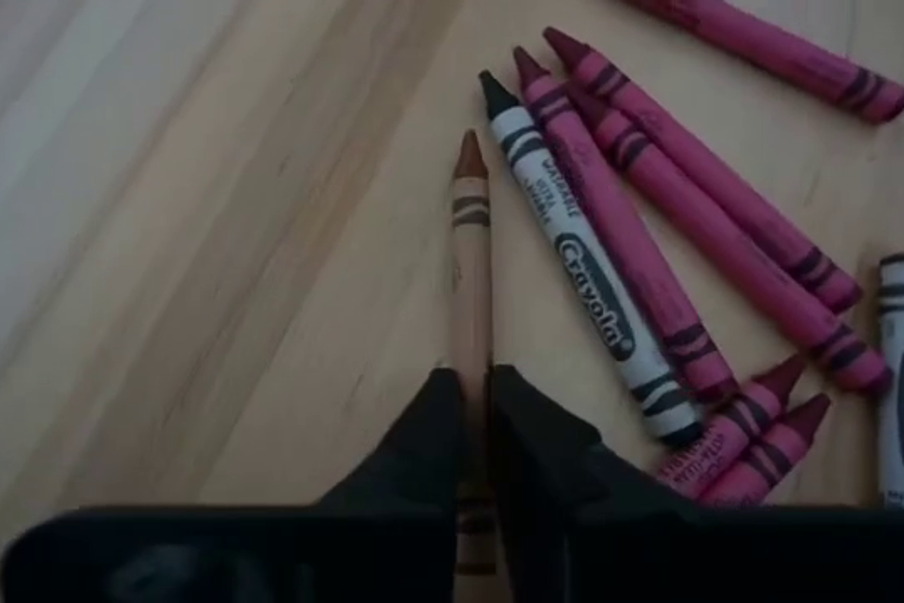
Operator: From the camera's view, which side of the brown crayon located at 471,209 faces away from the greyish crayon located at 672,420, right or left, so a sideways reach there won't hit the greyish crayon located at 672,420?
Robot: Left.
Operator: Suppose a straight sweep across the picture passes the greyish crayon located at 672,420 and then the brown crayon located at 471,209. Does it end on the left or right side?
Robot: Left.
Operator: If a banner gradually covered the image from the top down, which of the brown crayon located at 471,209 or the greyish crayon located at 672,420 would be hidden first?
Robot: The brown crayon.
